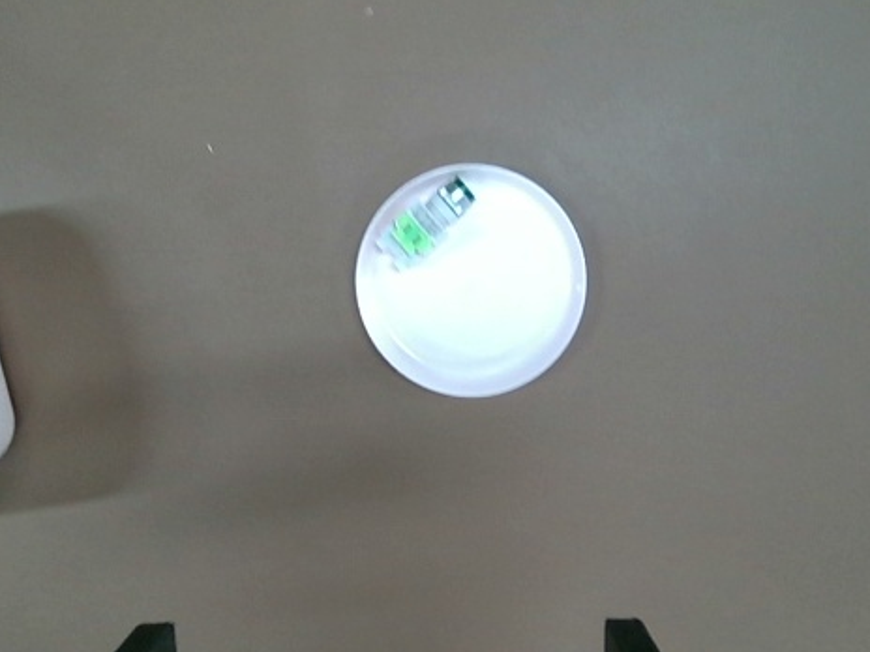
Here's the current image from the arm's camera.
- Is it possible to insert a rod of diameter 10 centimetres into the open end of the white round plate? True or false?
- true
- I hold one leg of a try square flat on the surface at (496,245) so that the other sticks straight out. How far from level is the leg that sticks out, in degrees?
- ~89°
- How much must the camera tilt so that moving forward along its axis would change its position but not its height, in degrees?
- ~83°
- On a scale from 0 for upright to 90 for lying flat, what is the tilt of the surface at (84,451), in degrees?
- ~90°
